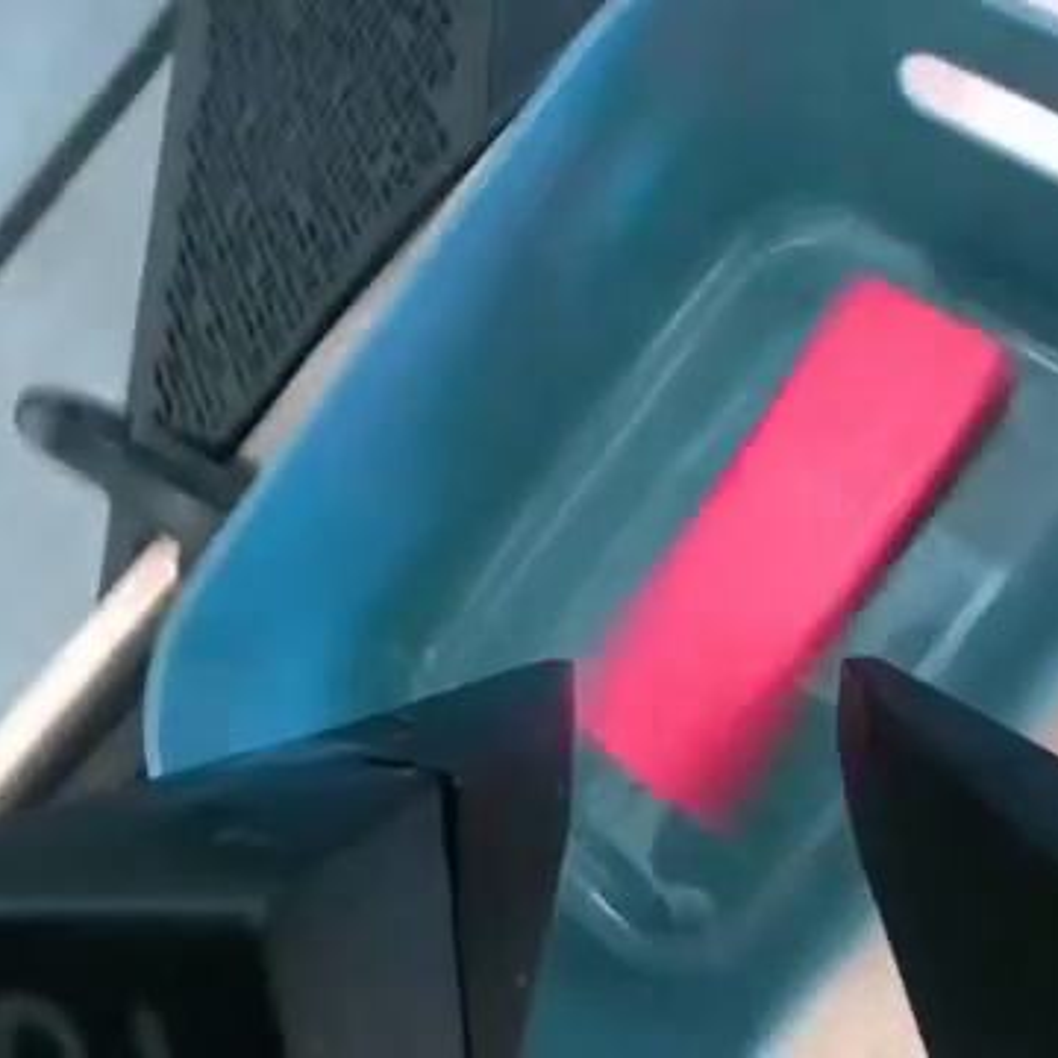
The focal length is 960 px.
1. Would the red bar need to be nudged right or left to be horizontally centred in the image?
left
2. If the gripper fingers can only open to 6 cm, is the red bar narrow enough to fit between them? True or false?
True.
